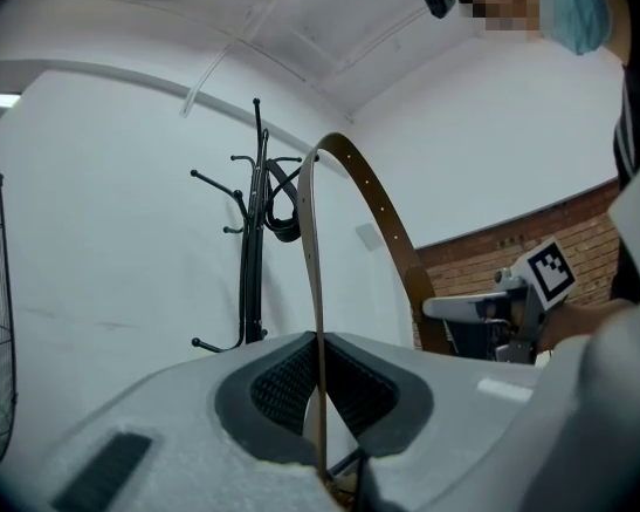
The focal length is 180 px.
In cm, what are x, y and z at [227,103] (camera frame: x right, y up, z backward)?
(-50.1, 81.9, -70.0)

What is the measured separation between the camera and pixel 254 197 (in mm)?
462

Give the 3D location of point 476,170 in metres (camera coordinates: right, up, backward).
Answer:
(1.084, 0.577, -0.903)

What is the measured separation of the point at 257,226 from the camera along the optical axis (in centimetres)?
45.1

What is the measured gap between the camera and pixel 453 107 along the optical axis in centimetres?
98.8

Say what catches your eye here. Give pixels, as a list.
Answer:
- thin strap (314, 279)

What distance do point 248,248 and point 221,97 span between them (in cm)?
93.2

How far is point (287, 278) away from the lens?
0.82 meters

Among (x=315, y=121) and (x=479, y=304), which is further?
(x=315, y=121)

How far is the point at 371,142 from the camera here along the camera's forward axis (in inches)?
59.22

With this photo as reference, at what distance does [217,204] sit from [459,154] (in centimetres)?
158.3

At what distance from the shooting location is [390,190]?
1333 millimetres

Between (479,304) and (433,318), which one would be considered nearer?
(479,304)

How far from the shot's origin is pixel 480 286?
93.2cm

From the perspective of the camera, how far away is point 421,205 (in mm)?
1163

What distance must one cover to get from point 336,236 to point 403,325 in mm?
807

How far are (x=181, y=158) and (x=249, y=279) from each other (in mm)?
641

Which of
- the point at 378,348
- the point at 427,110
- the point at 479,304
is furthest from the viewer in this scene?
the point at 427,110
